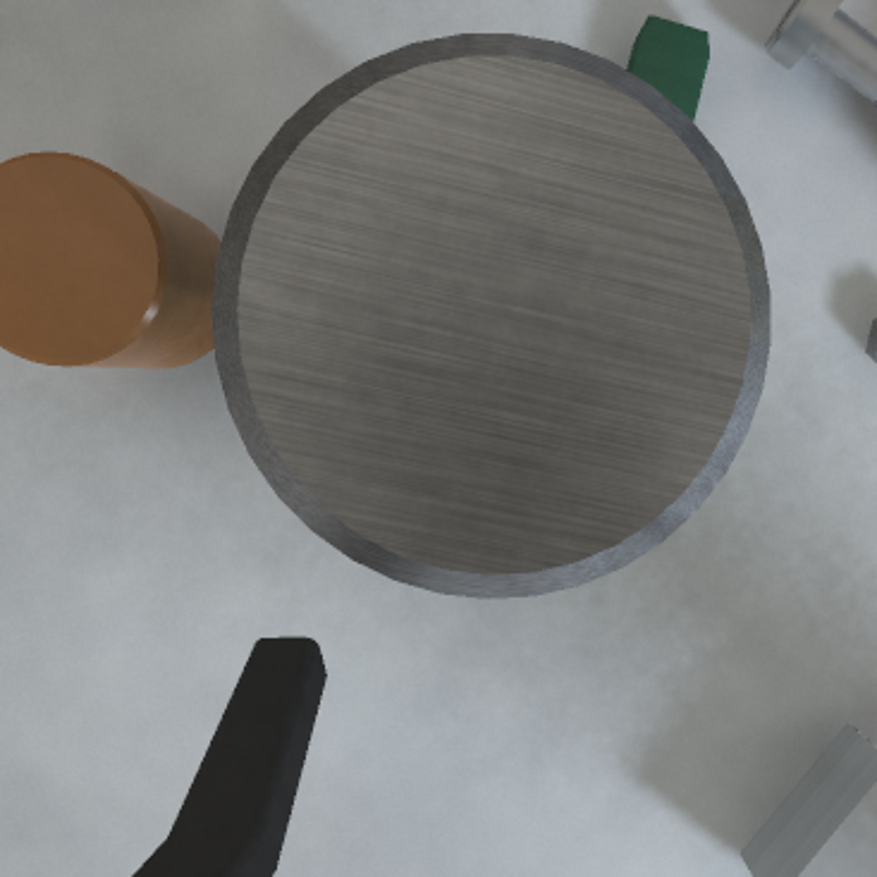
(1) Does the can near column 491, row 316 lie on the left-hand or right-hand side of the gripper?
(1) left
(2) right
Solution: (1)
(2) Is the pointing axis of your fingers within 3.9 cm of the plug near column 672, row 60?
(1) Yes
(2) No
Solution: (2)
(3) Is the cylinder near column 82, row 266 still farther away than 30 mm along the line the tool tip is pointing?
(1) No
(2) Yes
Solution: (2)
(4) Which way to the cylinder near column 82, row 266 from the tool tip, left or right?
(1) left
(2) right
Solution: (1)
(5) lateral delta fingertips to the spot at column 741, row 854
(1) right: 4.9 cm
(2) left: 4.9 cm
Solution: (1)
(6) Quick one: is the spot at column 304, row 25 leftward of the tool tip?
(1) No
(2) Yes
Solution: (2)
